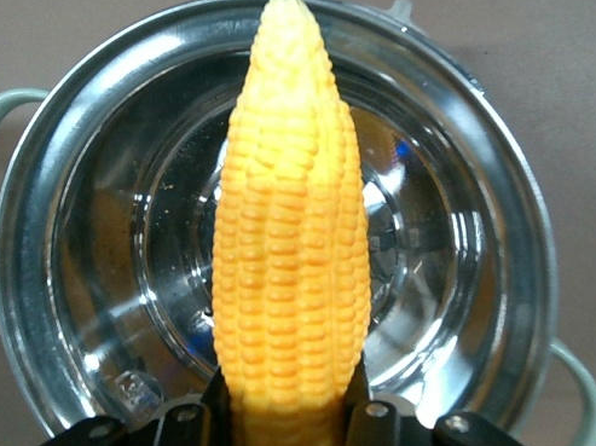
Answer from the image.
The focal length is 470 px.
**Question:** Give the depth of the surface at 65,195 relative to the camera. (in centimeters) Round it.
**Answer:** About 18 centimeters

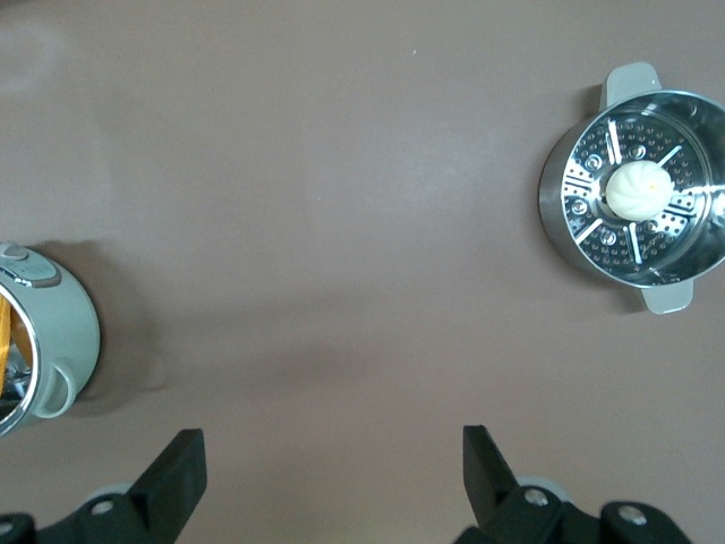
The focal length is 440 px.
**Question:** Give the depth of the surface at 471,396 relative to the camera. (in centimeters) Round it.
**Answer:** About 63 centimeters

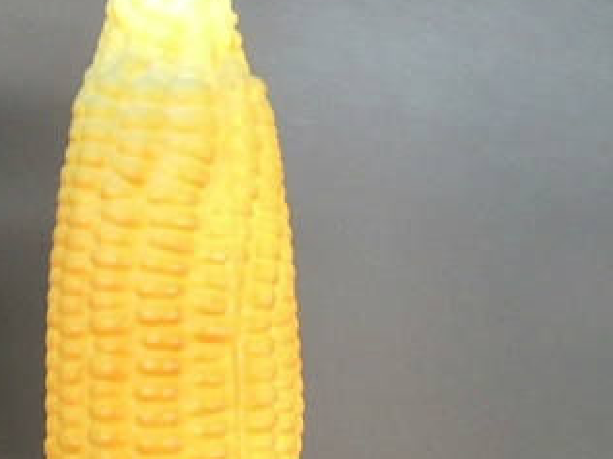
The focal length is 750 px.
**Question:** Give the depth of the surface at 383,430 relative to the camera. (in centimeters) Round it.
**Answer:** About 34 centimeters

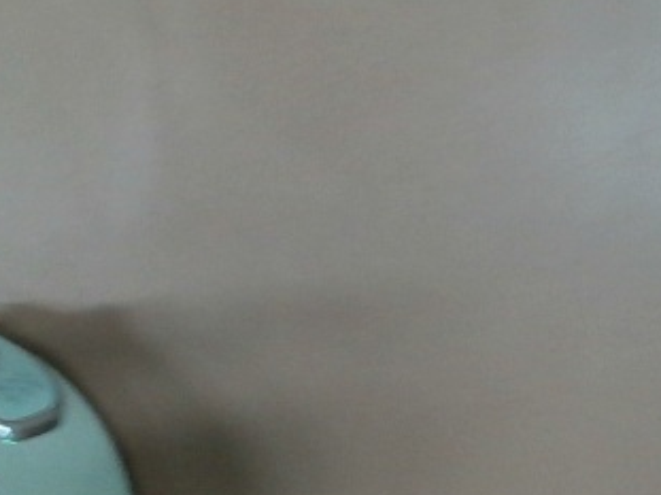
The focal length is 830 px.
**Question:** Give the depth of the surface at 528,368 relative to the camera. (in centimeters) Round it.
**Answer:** About 46 centimeters

